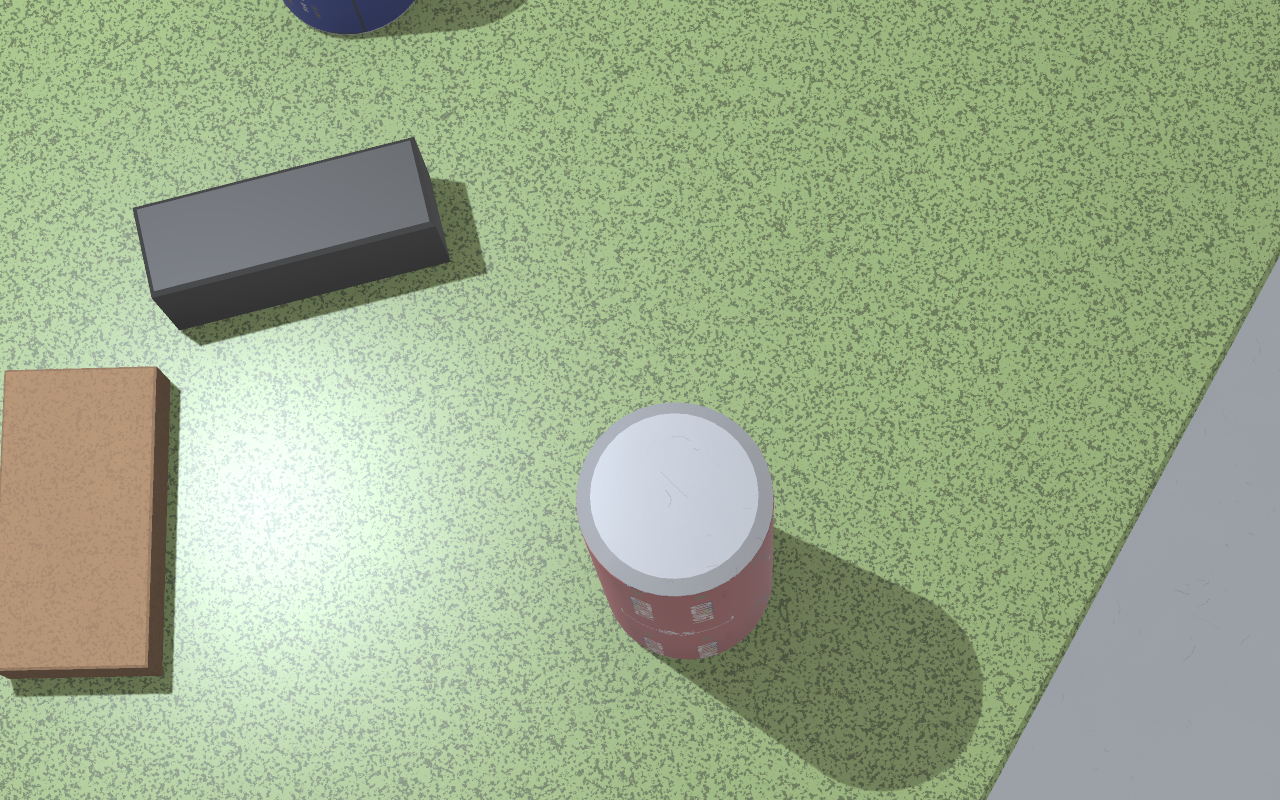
From the camera's viewpoint, the closer of the block at column 291, row 234 and the can at column 679, row 528 is the can.
Looking through the camera, point column 42, row 797 is about 31.8 in away.
The box at column 83, row 522 appears at a camera distance of 31.7 in.
